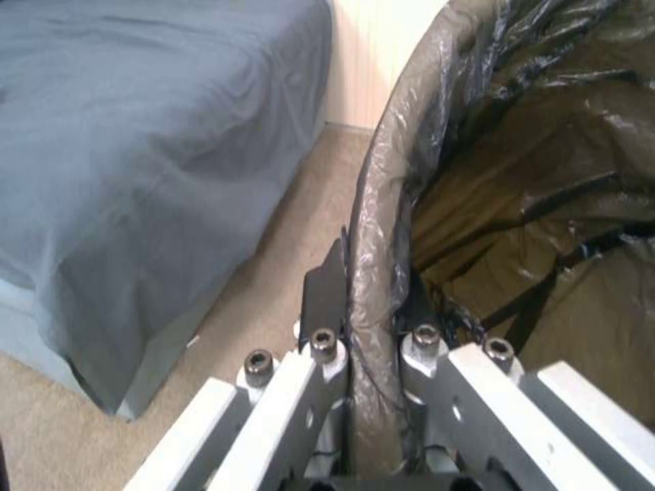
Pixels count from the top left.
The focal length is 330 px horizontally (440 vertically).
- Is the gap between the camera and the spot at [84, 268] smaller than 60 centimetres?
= Yes.
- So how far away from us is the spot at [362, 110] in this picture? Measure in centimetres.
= 96.3
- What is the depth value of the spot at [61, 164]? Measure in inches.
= 12.4
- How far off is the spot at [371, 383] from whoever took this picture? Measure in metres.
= 0.097
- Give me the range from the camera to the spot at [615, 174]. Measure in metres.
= 0.182
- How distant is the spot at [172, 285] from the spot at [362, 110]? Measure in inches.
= 28.0
